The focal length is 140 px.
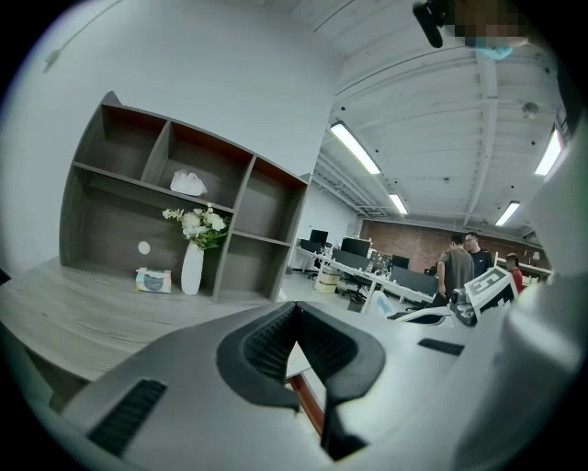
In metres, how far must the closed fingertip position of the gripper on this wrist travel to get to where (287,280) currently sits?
3.110

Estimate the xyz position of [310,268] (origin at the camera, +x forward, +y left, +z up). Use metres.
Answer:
(4.226, -0.490, -0.997)

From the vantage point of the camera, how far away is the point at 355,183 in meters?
3.250

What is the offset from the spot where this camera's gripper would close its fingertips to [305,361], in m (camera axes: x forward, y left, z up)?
(0.185, -0.022, -0.280)

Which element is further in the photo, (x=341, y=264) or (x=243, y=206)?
(x=341, y=264)

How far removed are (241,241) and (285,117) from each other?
2.127 feet

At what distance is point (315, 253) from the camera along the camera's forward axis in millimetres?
3201

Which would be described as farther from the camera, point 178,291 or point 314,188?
point 314,188

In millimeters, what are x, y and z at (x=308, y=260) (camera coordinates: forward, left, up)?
(4150, -423, -750)

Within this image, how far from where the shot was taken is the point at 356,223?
199.80 inches

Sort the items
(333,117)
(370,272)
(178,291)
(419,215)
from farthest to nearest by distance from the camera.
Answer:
(419,215)
(370,272)
(333,117)
(178,291)

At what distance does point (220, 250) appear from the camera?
0.458 m

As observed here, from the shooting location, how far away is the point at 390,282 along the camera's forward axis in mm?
1743

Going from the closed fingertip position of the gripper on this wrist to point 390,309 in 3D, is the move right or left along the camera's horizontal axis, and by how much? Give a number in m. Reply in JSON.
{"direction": "right", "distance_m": 0.156}

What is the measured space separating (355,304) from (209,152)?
2637 millimetres

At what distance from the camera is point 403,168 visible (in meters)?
2.143

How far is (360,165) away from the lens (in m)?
2.563

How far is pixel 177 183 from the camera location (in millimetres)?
318

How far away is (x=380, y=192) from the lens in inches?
132.27

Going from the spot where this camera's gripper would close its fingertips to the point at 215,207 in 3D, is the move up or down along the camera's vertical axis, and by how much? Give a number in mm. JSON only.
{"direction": "up", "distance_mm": 141}

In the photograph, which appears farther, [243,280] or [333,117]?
[333,117]

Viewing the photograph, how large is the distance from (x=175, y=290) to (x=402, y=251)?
535.7cm

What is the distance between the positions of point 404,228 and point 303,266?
3.663m

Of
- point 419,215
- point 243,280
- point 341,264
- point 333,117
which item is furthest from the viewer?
point 419,215

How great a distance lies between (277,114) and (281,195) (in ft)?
1.349

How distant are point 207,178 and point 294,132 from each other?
485 mm

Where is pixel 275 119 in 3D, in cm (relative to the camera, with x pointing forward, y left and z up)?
(54.6, 9.2, 56.2)
